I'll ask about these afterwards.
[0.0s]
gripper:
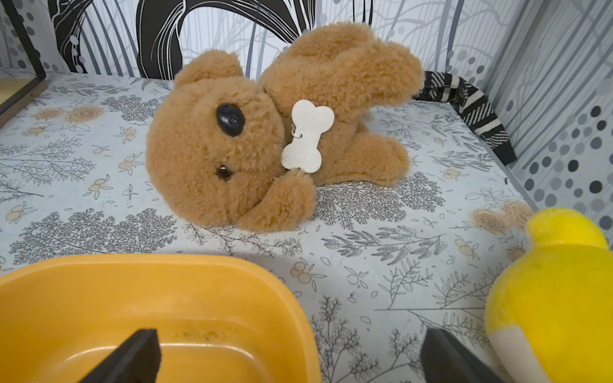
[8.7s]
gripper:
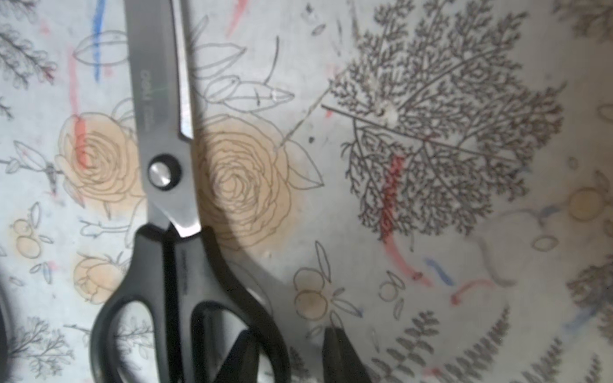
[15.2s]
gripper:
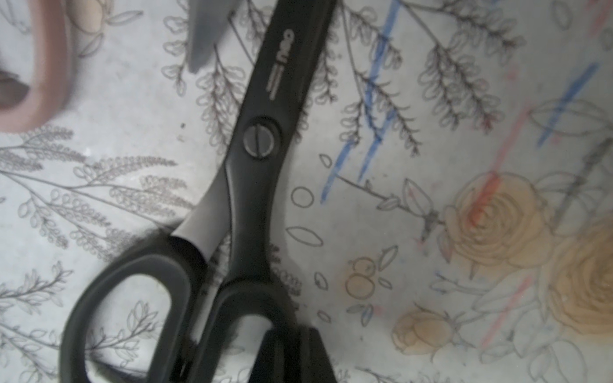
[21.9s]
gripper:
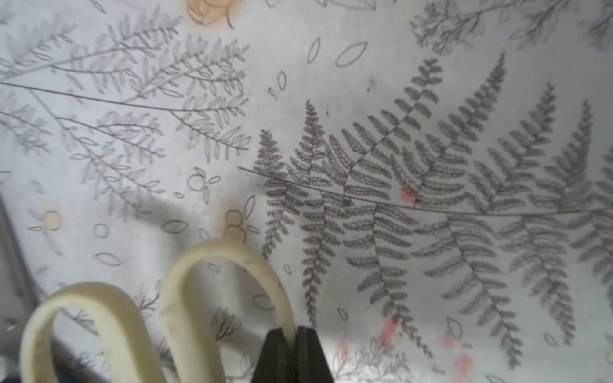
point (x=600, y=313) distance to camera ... 11 centimeters
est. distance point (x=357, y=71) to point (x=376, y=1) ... 2 centimeters
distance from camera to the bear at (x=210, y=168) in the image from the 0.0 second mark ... 20 centimeters
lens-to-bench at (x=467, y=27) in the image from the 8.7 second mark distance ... 7 centimeters
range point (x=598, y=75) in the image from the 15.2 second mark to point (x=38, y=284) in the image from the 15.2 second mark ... 17 centimeters
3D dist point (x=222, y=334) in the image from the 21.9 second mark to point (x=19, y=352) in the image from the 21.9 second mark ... 8 centimeters
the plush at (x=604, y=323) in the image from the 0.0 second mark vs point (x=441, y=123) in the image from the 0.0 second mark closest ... The plush at (x=604, y=323) in the image from the 0.0 second mark
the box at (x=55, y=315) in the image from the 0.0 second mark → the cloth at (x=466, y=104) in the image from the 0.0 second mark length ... 50 centimeters
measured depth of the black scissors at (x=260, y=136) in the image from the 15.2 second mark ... 7 centimeters
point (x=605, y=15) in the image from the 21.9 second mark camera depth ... 10 centimeters
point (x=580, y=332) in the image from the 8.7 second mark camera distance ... 9 centimeters
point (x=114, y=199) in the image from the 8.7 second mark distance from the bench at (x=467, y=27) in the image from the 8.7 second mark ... 11 centimeters
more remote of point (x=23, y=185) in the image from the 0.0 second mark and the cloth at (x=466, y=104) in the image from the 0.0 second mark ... The cloth at (x=466, y=104) in the image from the 0.0 second mark
